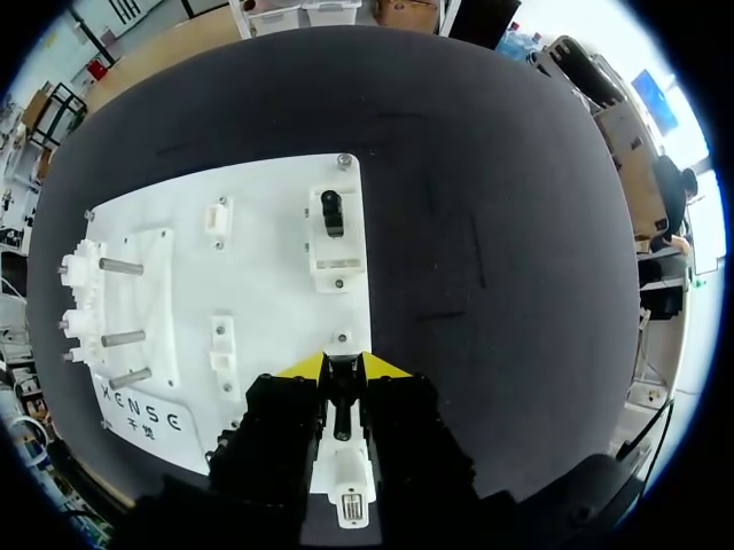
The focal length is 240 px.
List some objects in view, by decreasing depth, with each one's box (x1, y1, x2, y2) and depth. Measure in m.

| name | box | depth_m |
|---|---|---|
| white plastic board | [87, 154, 370, 474] | 0.141 |
| white plastic bracket | [323, 330, 364, 356] | 0.139 |
| white plastic bracket | [210, 316, 242, 402] | 0.133 |
| white plastic bracket | [204, 196, 233, 250] | 0.132 |
| white plastic bracket | [307, 156, 367, 293] | 0.126 |

